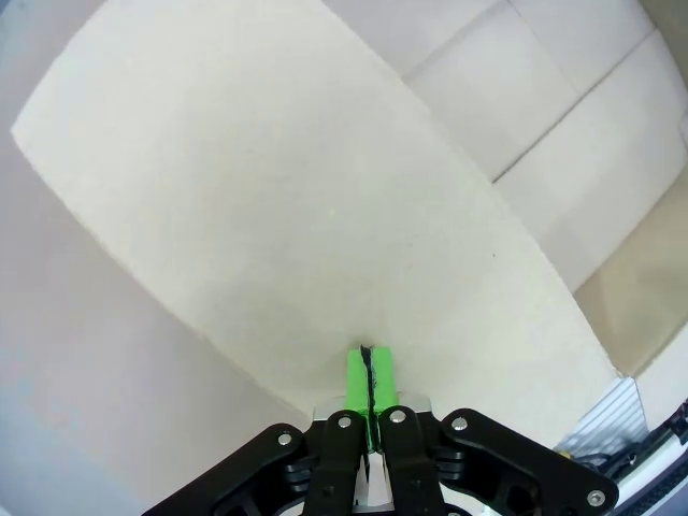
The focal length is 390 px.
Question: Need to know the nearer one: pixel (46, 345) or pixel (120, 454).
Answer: pixel (46, 345)

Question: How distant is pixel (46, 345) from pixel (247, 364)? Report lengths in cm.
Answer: about 27.3 cm

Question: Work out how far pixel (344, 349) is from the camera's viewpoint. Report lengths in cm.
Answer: about 16.4 cm

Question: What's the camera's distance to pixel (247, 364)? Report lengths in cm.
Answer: about 16.1 cm

